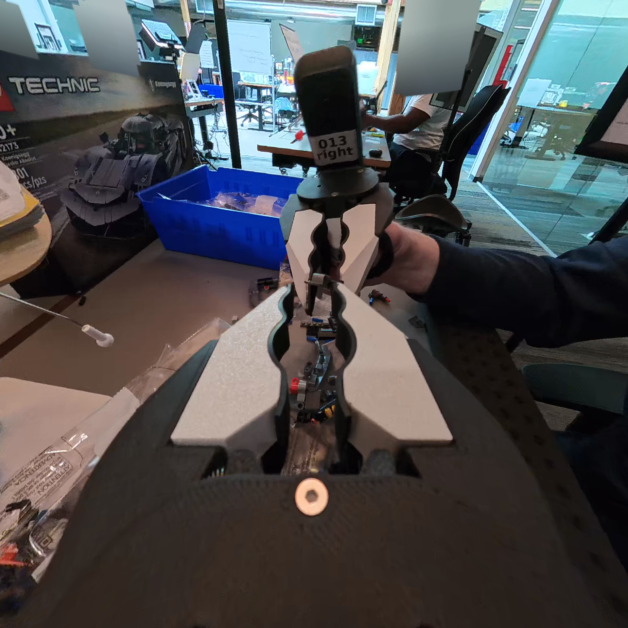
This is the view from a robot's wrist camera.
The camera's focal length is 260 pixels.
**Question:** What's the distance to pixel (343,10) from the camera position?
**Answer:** 181.2 in.

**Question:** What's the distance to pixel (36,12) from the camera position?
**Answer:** 155.4 in.

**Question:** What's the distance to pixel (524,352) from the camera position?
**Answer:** 54.3 in.

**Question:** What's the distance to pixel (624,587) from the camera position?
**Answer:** 7.0 in.

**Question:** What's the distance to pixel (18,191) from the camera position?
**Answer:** 6.5 in.

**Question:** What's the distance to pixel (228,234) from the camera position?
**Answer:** 17.1 in.

